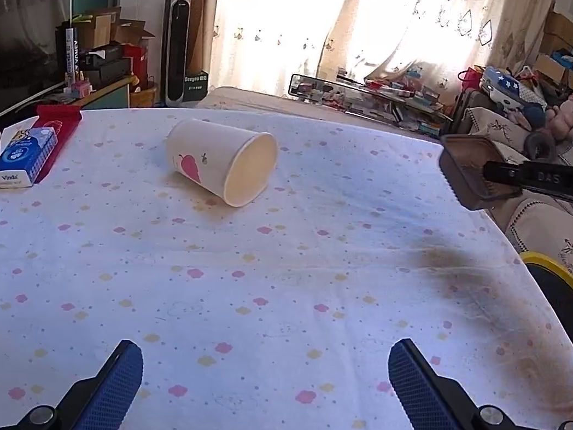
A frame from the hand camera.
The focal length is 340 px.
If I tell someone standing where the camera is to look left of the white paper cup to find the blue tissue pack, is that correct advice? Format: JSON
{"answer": "yes"}
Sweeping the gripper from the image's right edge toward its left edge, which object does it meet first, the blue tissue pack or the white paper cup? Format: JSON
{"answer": "the white paper cup"}
